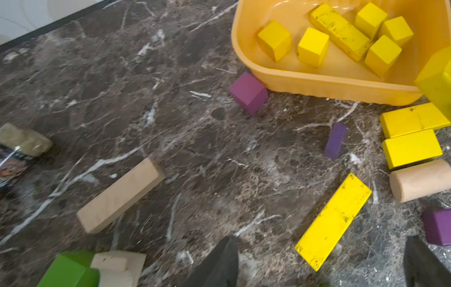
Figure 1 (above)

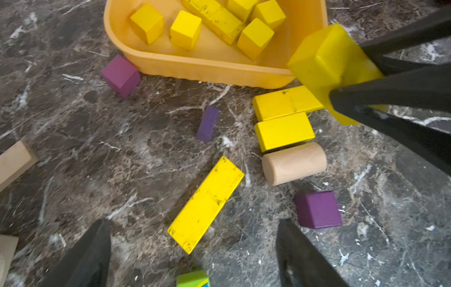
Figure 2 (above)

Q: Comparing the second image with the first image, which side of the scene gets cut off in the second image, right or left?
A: left
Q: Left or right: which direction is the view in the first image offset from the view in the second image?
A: left
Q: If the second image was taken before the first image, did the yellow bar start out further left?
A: yes
